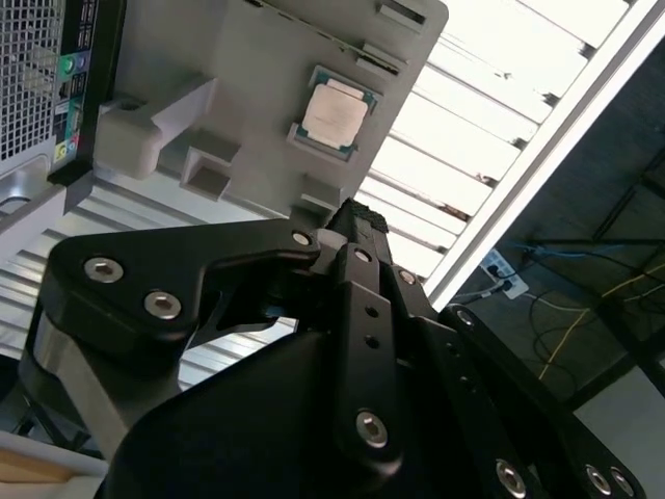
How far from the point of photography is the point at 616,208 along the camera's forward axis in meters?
1.218

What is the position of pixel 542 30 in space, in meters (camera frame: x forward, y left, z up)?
(0.301, -0.157, 0.160)

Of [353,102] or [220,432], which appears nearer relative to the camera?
[220,432]

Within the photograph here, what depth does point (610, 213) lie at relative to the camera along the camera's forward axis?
4.054 feet

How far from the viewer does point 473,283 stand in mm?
1392

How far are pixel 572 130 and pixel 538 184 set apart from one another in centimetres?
5.1

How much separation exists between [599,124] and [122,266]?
132.8cm

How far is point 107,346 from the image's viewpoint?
69 millimetres

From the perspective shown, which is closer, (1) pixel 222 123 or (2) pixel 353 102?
(2) pixel 353 102

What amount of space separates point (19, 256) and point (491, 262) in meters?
1.234

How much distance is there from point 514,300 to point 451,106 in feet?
4.131

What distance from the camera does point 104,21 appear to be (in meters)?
0.294

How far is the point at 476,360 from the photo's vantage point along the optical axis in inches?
4.36

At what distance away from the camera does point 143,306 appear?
7.1cm

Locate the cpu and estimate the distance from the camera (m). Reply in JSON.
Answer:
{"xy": [334, 113], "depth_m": 0.316}

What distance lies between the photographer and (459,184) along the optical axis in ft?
1.206

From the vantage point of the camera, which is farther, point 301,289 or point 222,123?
point 222,123

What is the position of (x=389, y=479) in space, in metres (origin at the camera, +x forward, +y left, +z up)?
(0.063, -0.009, -0.036)
